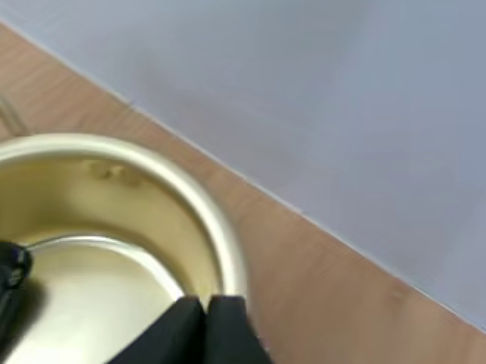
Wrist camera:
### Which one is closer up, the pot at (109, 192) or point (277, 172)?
The pot at (109, 192), it seems.

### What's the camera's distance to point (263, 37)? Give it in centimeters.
The depth is 26.4 cm.

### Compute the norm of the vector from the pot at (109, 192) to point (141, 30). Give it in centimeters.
About 10.8 cm apart.

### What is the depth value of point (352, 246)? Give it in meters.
It's about 0.335 m away.

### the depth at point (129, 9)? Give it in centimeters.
Roughly 31.3 cm from the viewpoint.

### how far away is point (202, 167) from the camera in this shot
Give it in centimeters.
The depth is 35.7 cm.

